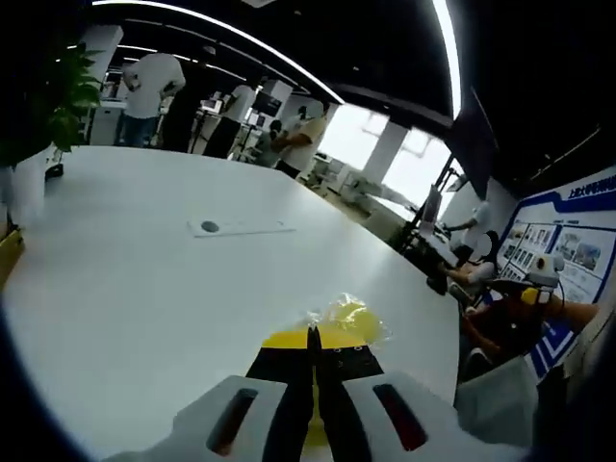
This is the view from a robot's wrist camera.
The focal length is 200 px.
far object point 166,277 vs point 331,289:
Point 331,289
far object point 347,126 vs point 162,205:
Point 347,126
Euclidean point 166,277–point 331,289:
30.7 centimetres
camera depth of point 160,204:
36.4 centimetres
point 233,207 distance to camera:
52.0 centimetres
camera range to point 180,213:
38.0 centimetres
